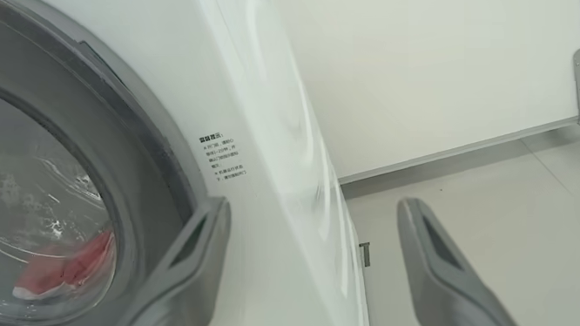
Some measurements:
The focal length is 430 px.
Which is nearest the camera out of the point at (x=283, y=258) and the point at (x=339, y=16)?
the point at (x=283, y=258)
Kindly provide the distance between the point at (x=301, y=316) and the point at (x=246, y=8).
317 mm
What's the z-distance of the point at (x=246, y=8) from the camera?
431 mm
